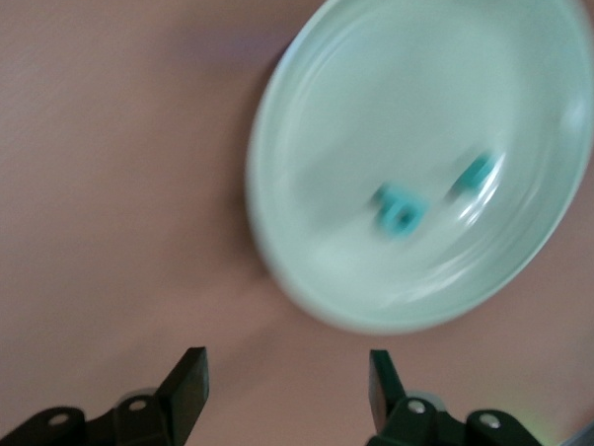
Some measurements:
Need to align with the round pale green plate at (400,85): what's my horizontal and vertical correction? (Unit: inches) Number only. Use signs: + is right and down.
(2.1, -5.0)
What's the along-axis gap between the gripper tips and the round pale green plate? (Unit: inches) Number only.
1.8
